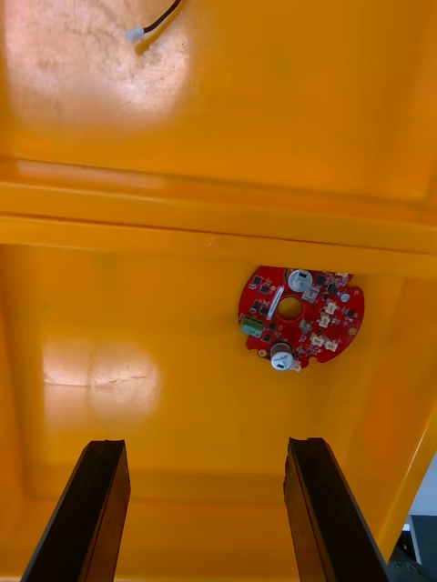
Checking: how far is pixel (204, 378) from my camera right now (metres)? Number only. 0.295
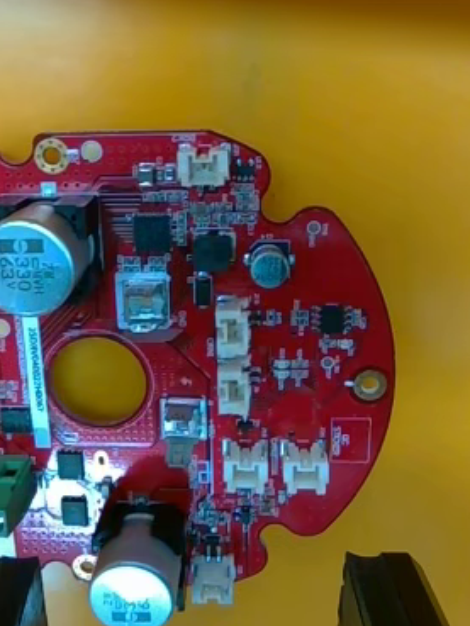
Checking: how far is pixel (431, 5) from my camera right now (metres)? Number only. 0.117
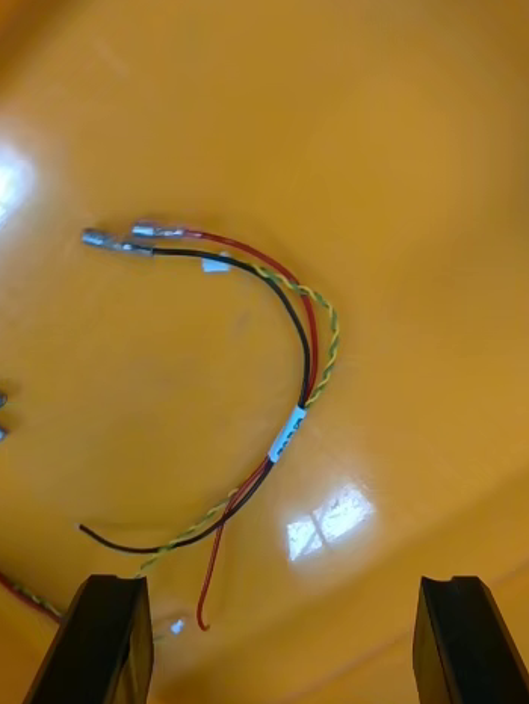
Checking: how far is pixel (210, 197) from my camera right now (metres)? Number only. 0.180
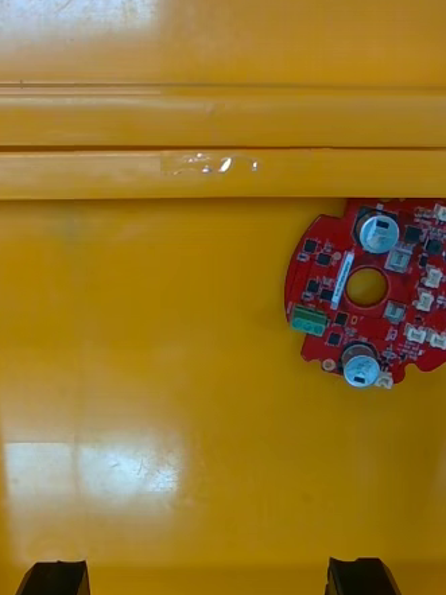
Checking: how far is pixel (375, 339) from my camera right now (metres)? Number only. 0.253
